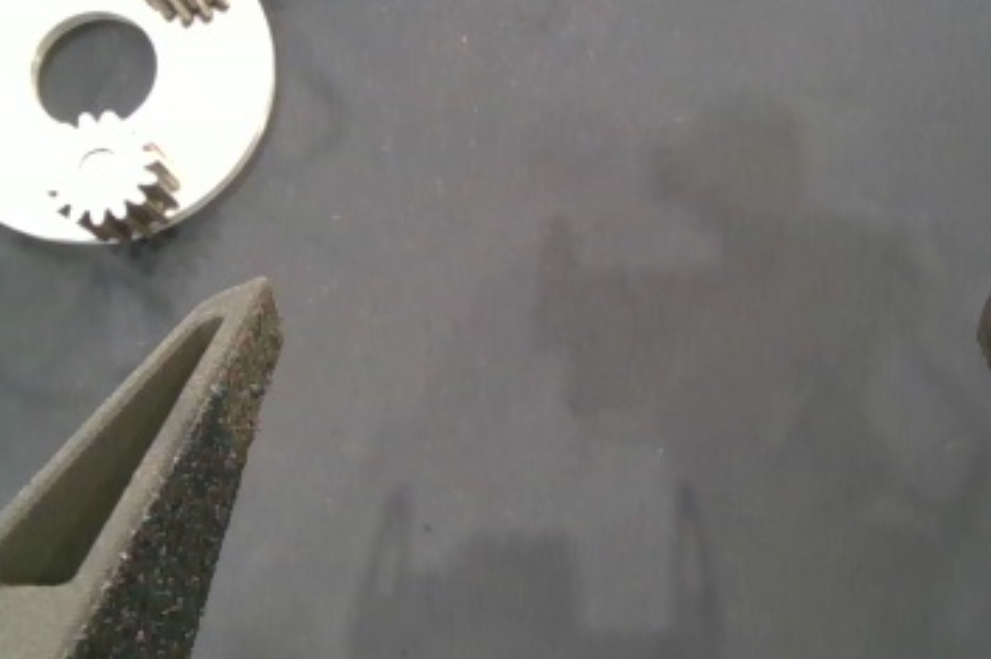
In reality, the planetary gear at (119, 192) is 0.039 m wide.
